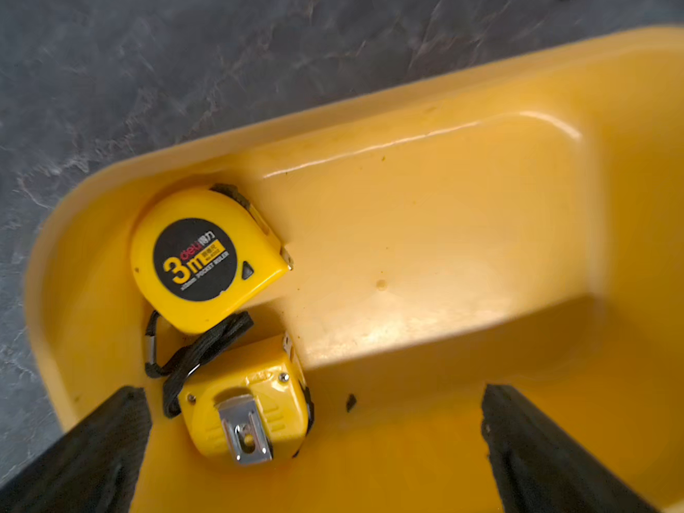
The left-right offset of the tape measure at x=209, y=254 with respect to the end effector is 4cm to the left.
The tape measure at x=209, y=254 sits 14cm from the camera.
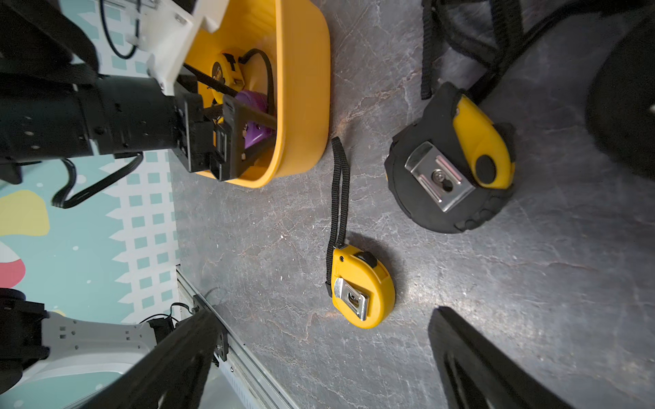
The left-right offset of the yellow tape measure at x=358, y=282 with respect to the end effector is 3cm to the right.
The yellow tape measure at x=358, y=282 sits 18cm from the camera.
